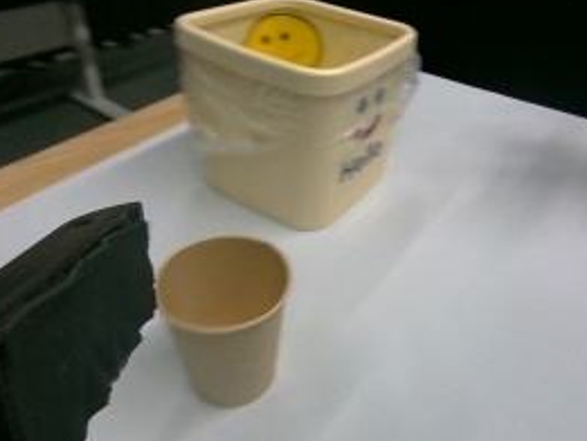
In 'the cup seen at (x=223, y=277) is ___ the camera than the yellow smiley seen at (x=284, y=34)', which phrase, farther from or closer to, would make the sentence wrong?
farther from

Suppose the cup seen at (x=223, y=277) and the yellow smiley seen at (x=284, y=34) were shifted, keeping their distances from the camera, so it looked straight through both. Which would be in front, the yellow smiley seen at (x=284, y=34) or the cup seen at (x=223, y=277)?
the cup

